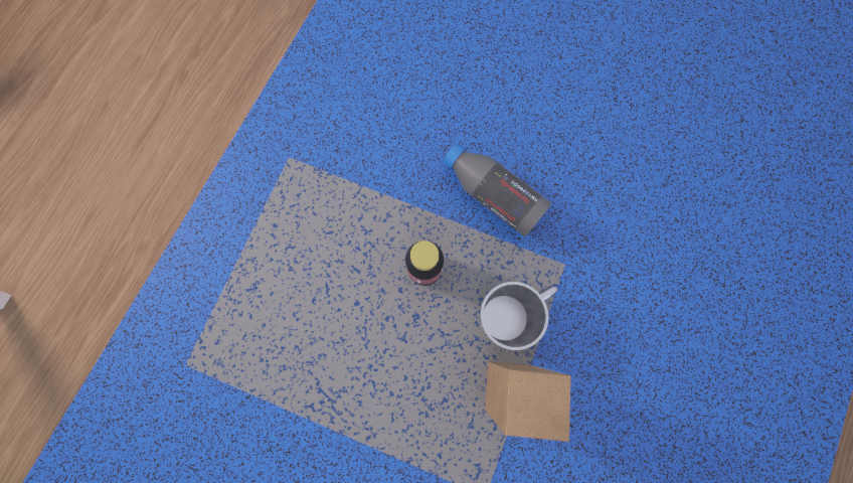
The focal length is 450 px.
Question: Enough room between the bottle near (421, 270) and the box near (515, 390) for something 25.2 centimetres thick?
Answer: no

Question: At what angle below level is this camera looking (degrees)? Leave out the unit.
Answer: 78

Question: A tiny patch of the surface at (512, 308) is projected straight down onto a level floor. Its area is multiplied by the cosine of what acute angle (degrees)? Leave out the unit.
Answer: 0

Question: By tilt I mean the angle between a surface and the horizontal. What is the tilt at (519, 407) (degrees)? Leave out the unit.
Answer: 0

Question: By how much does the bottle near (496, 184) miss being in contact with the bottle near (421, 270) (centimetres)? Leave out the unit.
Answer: 8.4

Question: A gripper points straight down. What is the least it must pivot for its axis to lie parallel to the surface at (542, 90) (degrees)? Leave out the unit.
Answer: 90

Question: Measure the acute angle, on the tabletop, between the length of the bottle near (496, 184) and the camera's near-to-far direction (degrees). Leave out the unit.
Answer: 50

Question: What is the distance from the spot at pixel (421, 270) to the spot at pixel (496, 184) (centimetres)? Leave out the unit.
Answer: 14.4

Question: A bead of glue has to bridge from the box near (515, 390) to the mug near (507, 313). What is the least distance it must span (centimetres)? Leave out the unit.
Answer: 1.7

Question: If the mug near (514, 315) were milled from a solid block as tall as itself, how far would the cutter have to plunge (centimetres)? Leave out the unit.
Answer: 6.3

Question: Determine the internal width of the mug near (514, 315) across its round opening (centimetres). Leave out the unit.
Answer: 6.7

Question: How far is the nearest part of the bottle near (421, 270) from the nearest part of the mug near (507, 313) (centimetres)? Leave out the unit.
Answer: 5.7

